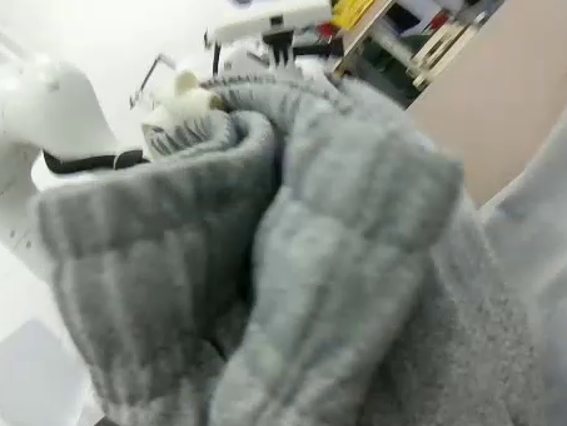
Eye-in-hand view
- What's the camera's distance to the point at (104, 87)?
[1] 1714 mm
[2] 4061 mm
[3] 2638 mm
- [2]
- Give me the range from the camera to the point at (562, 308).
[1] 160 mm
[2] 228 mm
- [2]
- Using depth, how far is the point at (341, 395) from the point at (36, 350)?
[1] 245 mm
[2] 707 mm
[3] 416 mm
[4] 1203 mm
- [4]
